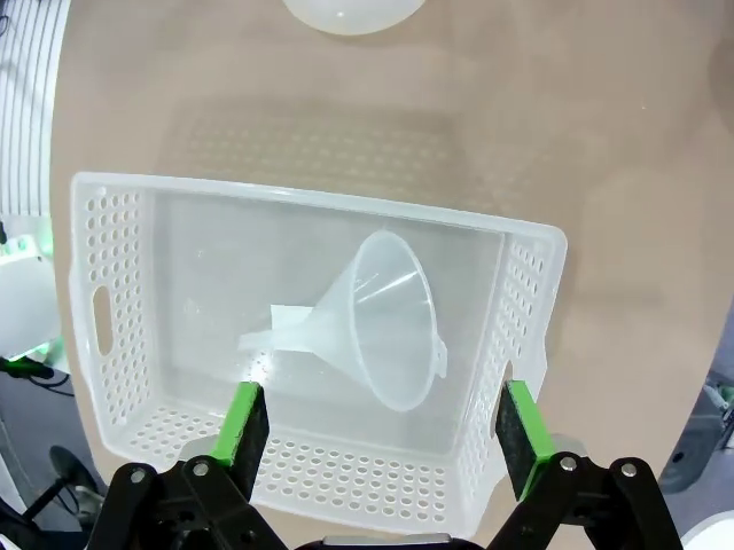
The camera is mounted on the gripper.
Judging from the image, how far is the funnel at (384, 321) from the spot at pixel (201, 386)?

6.6 in

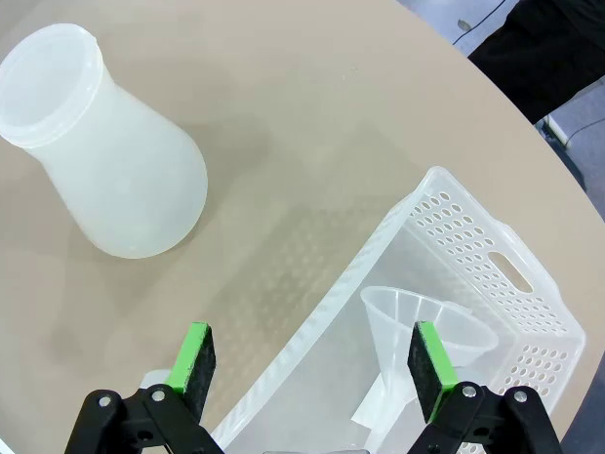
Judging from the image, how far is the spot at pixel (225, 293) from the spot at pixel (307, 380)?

3.6 in

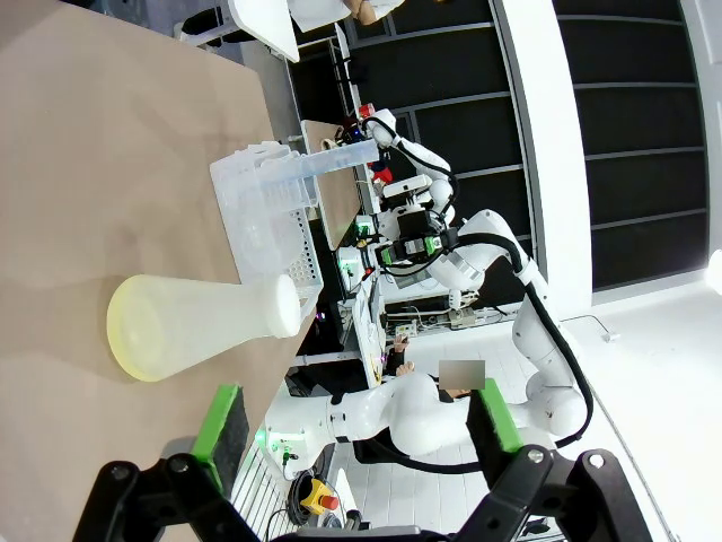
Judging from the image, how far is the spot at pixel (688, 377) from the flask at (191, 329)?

166.0 in

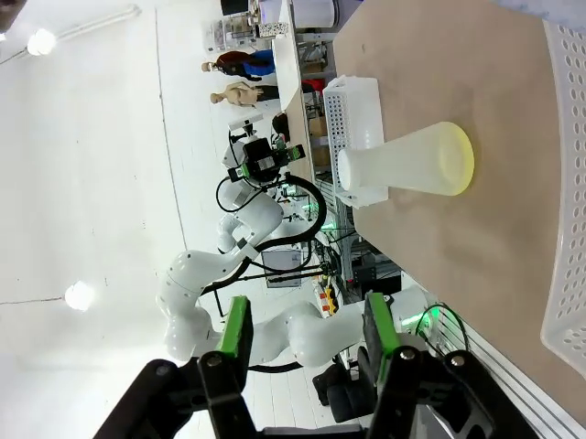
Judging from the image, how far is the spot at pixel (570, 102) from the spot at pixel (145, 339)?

188.9 in

